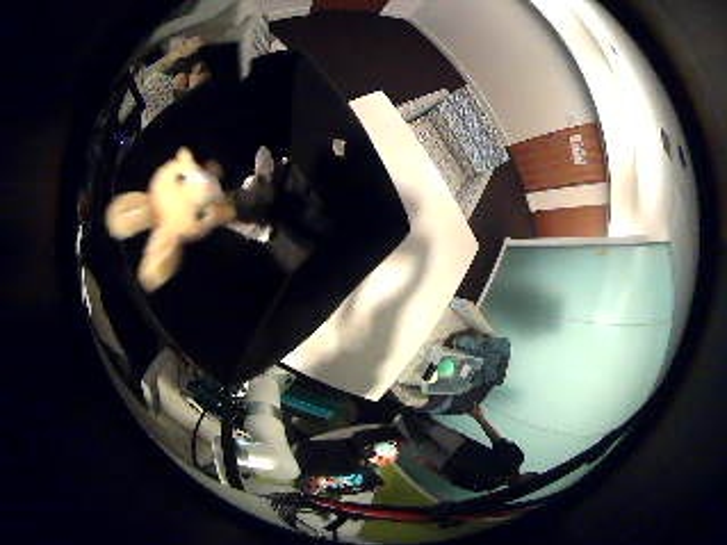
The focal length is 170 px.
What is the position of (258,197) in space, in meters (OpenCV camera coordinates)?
(-0.215, -0.137, 0.294)

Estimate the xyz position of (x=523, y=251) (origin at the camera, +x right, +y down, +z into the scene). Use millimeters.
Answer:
(2454, -179, 1964)

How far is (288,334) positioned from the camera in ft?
0.59

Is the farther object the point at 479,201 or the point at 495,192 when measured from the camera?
the point at 495,192

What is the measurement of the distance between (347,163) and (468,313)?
4.213ft

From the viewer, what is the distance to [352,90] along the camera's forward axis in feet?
3.45

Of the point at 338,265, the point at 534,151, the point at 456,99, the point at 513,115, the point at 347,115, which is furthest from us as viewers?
the point at 534,151

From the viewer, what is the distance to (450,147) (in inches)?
38.37

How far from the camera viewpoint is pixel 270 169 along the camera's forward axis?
0.935 ft

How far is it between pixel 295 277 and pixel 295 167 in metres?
0.26

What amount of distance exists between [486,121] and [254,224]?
1.42 m

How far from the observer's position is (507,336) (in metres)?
1.59

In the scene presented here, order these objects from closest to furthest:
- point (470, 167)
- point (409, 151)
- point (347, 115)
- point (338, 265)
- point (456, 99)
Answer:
1. point (347, 115)
2. point (338, 265)
3. point (409, 151)
4. point (456, 99)
5. point (470, 167)

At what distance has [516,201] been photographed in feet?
8.43

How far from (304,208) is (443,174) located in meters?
1.06

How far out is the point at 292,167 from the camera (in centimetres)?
35.8

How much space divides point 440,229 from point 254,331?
24.92 inches

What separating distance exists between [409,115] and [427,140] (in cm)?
29.5

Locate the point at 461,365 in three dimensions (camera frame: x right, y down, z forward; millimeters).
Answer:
(735, 788, 1178)

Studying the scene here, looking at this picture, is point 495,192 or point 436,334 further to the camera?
point 495,192

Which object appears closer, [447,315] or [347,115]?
[347,115]

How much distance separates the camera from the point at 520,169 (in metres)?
2.47

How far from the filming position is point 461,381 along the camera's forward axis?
3.618 ft
